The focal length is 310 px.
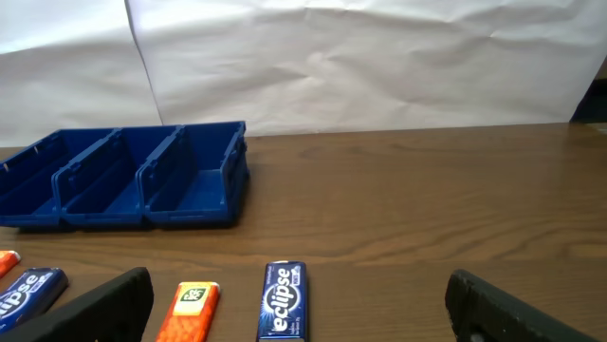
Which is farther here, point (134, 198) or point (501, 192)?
point (134, 198)

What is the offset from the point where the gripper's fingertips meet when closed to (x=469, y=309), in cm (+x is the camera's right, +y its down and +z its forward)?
(4.7, 0.7, -1.3)

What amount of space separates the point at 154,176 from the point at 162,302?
0.480 ft

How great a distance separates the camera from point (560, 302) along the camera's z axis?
0.887ft

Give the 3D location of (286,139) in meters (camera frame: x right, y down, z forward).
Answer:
(-0.029, -0.067, 0.599)

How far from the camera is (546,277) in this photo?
0.964 ft

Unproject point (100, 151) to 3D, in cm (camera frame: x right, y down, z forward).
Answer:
(-27.2, -3.0, 41.6)

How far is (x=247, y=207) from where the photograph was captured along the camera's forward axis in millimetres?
418

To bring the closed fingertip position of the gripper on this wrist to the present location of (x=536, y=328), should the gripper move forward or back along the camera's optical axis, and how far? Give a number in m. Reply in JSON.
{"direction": "back", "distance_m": 0.036}

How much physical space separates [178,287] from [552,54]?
67.1 cm

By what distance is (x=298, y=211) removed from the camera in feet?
1.324

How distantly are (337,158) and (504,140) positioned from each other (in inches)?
12.00

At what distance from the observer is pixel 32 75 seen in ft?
1.847

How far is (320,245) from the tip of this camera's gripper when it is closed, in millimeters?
254

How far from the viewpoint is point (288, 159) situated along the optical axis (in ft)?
1.737

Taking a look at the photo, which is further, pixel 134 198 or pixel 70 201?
pixel 134 198

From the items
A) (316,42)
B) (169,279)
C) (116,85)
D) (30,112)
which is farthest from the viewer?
(30,112)

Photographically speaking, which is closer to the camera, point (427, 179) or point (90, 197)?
point (90, 197)

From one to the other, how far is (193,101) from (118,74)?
0.453 ft

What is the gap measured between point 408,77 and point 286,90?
21.5 centimetres

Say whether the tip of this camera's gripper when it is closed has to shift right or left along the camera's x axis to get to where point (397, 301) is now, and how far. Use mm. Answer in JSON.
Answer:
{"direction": "right", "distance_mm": 87}

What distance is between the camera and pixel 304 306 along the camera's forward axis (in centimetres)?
25.3

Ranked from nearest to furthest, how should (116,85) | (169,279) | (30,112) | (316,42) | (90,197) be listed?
(169,279)
(90,197)
(316,42)
(116,85)
(30,112)

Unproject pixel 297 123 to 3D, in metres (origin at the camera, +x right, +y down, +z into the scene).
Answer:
(-0.009, -0.095, 0.595)

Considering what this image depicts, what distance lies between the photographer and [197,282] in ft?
0.946

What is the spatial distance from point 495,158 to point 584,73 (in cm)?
24.8

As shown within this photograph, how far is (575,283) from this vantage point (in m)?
0.287
